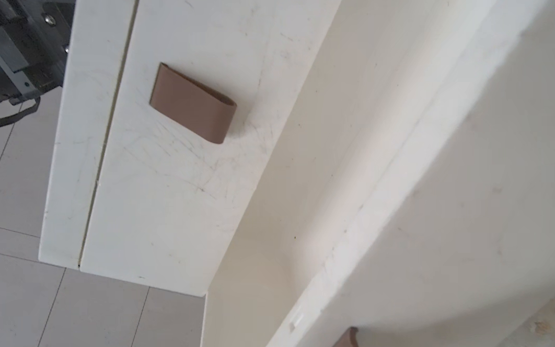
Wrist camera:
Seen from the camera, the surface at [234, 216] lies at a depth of 23.6 cm.
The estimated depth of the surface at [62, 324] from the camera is 65.4 cm.
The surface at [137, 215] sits 23.1 cm from the camera.
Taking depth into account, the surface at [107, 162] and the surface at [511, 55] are 20.1 cm apart.
